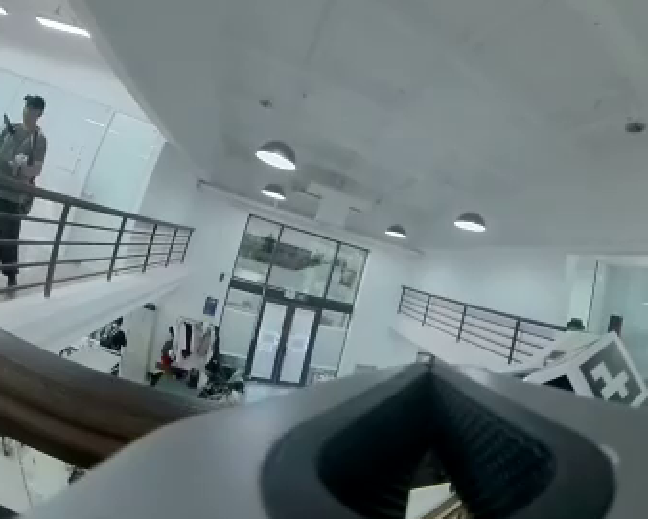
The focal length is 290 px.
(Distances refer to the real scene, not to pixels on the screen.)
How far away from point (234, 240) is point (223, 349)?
2635 millimetres

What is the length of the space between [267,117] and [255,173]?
206.6cm

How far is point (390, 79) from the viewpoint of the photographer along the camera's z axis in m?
3.020

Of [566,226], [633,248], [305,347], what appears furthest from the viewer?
[305,347]

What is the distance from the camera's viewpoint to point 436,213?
20.605ft

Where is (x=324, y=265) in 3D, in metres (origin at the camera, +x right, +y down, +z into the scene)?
(0.017, 0.154, 8.010)

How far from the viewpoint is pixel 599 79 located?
5.202 ft

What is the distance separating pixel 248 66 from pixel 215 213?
12.857 feet

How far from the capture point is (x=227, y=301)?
7347 mm

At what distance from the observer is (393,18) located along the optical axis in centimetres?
216.1

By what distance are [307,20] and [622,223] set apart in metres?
4.735

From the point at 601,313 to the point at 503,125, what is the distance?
420.4 cm

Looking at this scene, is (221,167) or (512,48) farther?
(221,167)

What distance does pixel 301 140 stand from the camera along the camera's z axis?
527.2 centimetres

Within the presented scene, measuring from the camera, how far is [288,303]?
779.8 cm

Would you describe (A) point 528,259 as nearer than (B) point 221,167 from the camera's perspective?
Yes

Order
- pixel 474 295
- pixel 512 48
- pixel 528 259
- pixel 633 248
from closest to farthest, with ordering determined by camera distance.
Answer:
pixel 512 48 < pixel 633 248 < pixel 528 259 < pixel 474 295

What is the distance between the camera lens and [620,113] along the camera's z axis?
5.767 ft

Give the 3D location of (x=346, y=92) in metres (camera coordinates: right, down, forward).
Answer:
(0.180, -2.196, 3.563)

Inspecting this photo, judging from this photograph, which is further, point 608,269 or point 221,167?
point 221,167

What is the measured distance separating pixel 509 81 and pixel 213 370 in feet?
25.795

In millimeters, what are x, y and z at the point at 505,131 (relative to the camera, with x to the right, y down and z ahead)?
(2218, -1664, 2982)

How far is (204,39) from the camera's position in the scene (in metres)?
2.977
